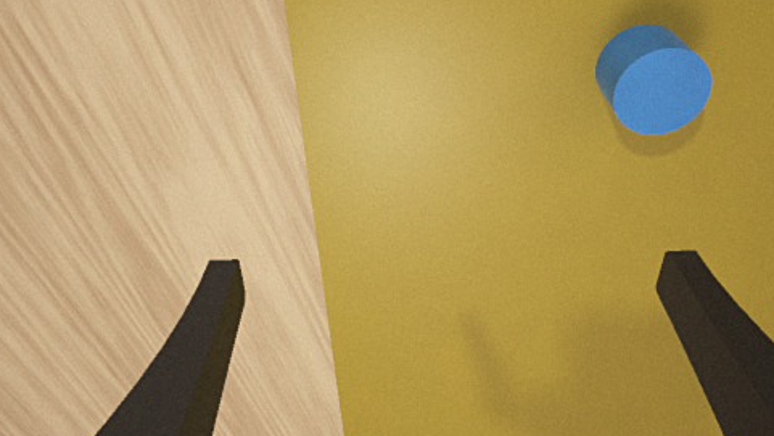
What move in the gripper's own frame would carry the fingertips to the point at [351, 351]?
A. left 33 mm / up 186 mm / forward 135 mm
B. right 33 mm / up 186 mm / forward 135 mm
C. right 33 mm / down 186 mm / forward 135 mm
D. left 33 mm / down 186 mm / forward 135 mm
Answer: D.
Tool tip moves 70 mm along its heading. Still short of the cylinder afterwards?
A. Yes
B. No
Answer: A.
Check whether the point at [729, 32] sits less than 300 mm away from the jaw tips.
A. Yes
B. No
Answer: A.
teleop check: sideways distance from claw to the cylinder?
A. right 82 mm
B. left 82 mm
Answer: A.
